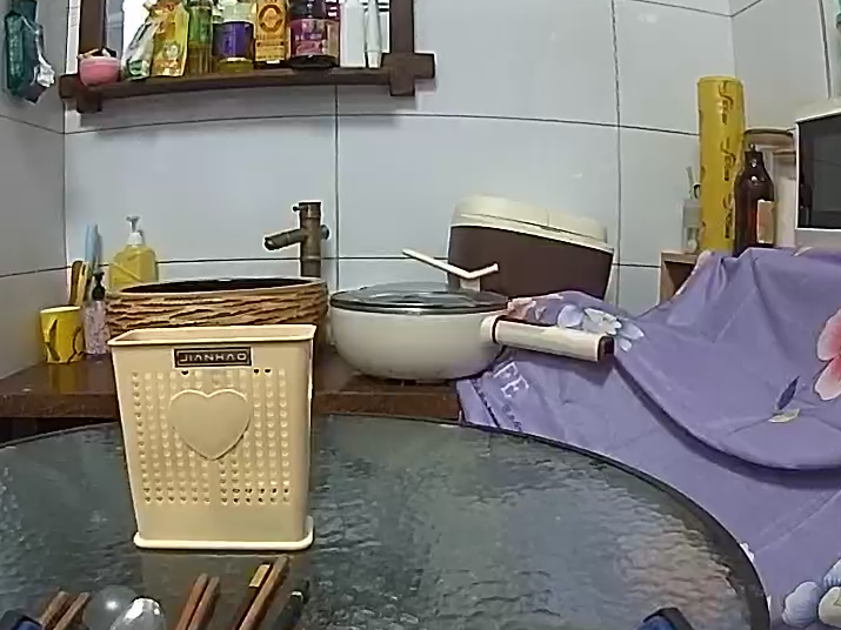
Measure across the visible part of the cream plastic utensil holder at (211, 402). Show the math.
Actual span ≈ 13.3 cm
Opposite edges: (124, 438), (309, 438)
Span in the image = 309 - 124 = 185 px
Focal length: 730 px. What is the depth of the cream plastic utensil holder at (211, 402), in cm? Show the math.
Distance = focal length * actual span / span in the image = 730 * 13.3 / 185 = 52.5 cm
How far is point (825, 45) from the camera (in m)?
0.961
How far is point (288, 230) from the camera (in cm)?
134.1
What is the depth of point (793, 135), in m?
0.999
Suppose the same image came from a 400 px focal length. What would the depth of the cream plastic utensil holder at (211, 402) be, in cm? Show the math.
Distance = focal length * actual span / span in the image = 400 * 13.3 / 185 = 28.8 cm
